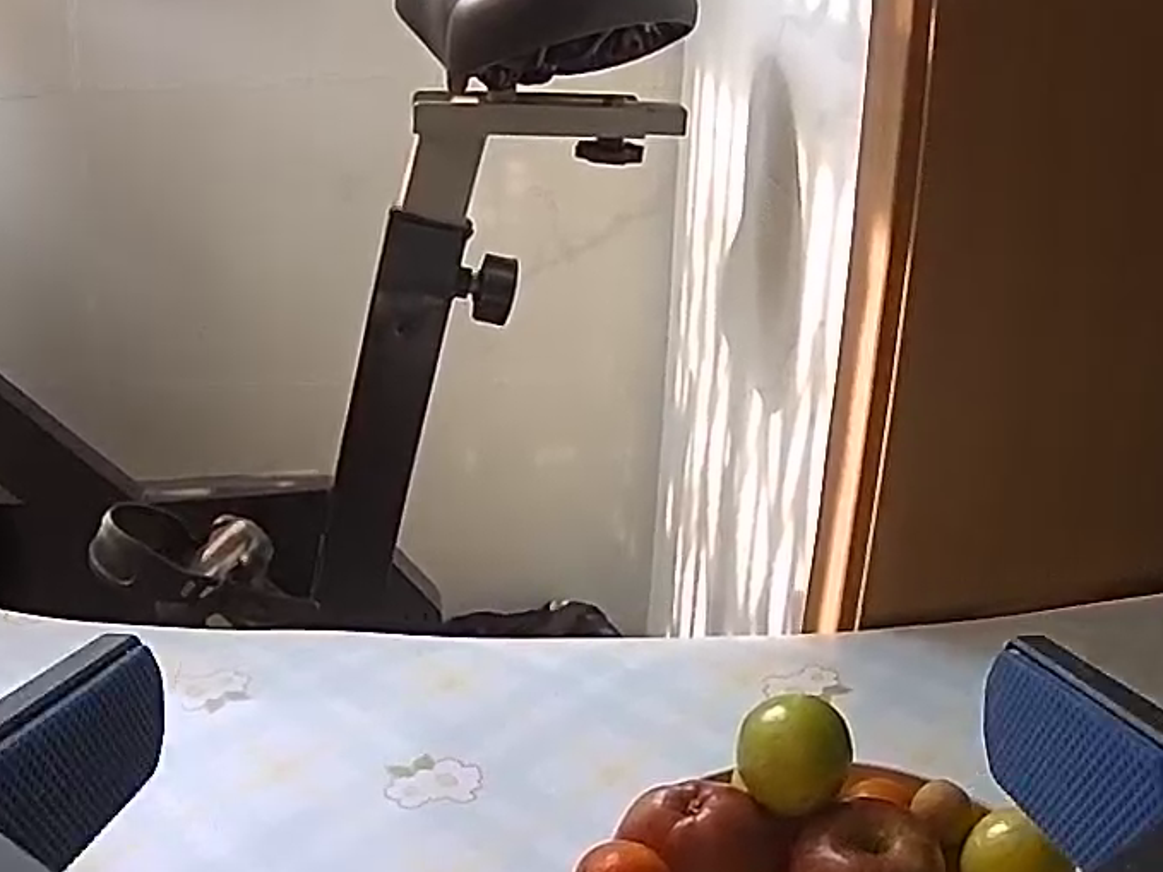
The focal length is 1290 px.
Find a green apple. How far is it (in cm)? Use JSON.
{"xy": [787, 744], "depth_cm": 46.2}
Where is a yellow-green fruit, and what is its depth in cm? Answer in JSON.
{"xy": [1006, 860], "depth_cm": 44.1}
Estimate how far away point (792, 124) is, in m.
0.851
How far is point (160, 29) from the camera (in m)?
1.134
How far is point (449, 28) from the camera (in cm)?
80.5
